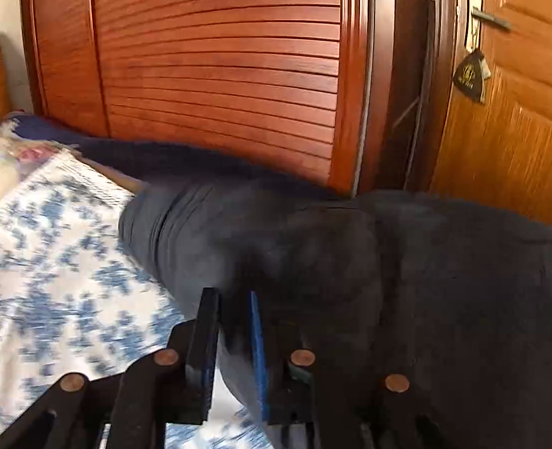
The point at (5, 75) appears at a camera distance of 98 cm.
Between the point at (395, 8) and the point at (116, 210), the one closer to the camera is the point at (395, 8).
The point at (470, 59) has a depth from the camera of 63 cm.
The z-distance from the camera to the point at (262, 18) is 38 cm.
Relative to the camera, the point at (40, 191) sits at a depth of 40 cm.
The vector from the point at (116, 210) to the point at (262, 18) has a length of 35 cm.
